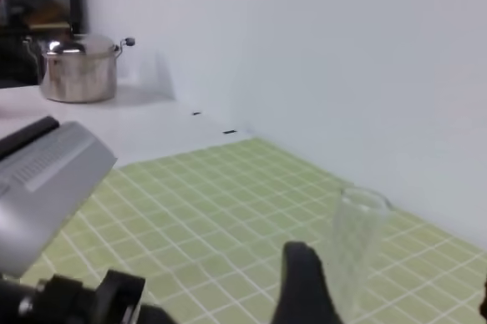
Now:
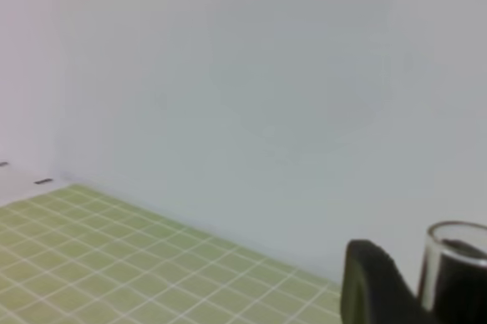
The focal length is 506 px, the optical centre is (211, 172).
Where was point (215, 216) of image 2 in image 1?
[381, 180]
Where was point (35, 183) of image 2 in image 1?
[224, 133]
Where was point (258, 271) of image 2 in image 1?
[417, 232]
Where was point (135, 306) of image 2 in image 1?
[312, 241]
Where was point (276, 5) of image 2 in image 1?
[472, 1]
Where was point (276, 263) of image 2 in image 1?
[434, 228]
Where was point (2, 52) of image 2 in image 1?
[208, 19]
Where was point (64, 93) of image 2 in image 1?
[258, 59]
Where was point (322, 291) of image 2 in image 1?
[475, 257]
